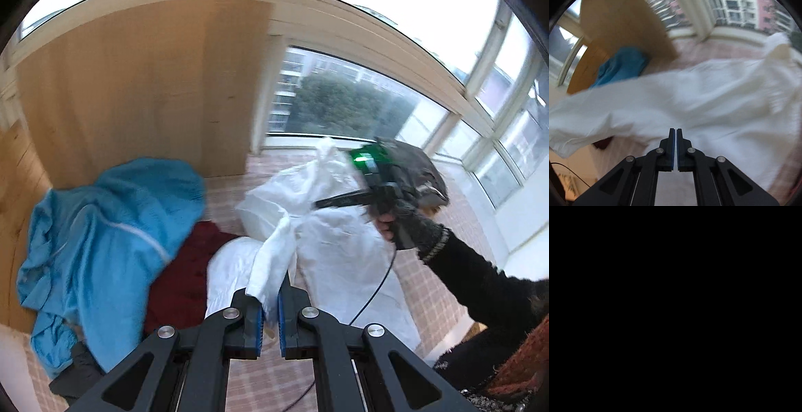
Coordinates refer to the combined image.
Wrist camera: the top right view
Input: Find the real distance, not the image one, between the surface at (665, 165) and the surface at (661, 152). Give it in centimetres. Digits only.
Output: 1.2
Input: Estimate depth: the surface at (699, 151). Give it in centimetres. Digits only.
Output: 7.3
Input: Which one is farther, camera-wise: the surface at (639, 57) or the surface at (652, 152)?
Output: surface at (639, 57)
Input: How far apart are the surface at (652, 152) and the surface at (669, 148) in real space, point to point? Give it in centimetres. Digits only.
Output: 1.7
